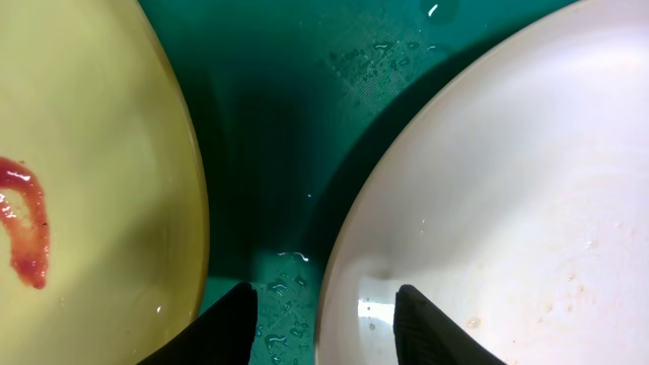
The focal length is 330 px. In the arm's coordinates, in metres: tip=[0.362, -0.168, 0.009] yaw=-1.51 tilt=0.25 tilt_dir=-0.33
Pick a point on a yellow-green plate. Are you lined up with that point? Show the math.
Yellow-green plate: pixel (101, 152)
Spot straight below the gripper: (320, 282)
Offset right in the image ≈ -0.061 m
Offset up in the image ≈ 0.043 m
Image right, in the arm's axes = (cos(yaw), sin(yaw)) = (cos(-1.51), sin(-1.51)) = (0.061, -0.998)
Image up, in the arm's axes = (-sin(yaw), cos(yaw)) = (0.998, 0.061)
Move = offset right · image right + offset up · image up = -0.061 · (0.061, -0.998) + 0.043 · (0.998, 0.061) = (0.039, 0.064) m
Target = tip + move = (0.362, -0.168) + (0.039, 0.064) = (0.401, -0.104) m
Distance to move = √(0.039² + 0.064²) = 0.075 m
Lined up (within 0.02 m)? 0.075 ≥ 0.02, so no
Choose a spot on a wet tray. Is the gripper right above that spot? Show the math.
Wet tray: pixel (274, 121)
Spot straight below the gripper: (320, 282)
Offset right in the image ≈ -0.014 m
Offset up in the image ≈ 0.051 m
Image right, in the arm's axes = (cos(yaw), sin(yaw)) = (cos(-1.51), sin(-1.51)) = (0.061, -0.998)
Image up, in the arm's axes = (-sin(yaw), cos(yaw)) = (0.998, 0.061)
Move = offset right · image right + offset up · image up = -0.014 · (0.061, -0.998) + 0.051 · (0.998, 0.061) = (0.050, 0.017) m
Target = tip + move = (0.362, -0.168) + (0.050, 0.017) = (0.412, -0.151) m
Distance to move = √(0.050² + 0.017²) = 0.053 m
Lined up (within 0.02 m)? 0.053 ≥ 0.02, so no
